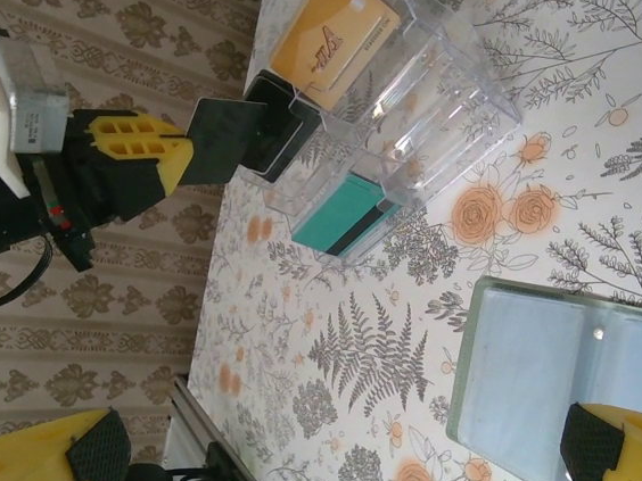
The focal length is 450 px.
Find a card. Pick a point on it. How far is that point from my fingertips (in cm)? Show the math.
Where the fingertips would meet: pixel (347, 428), depth: about 9.3 cm
Card: pixel (342, 25), depth: about 29.2 cm
Forward = object depth - fingertip depth = 29.2 - 9.3 = 19.9 cm
Right of the fingertips: about -0.1 cm
Down from the fingertips: about -19.0 cm
Total distance = sqrt(forward^2 + right^2 + down^2) = sqrt(19.9^2 + (-0.1)^2 + (-19.0)^2) = 27.5 cm
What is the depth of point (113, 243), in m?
0.693
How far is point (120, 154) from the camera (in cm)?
27.9
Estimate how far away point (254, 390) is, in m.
0.521
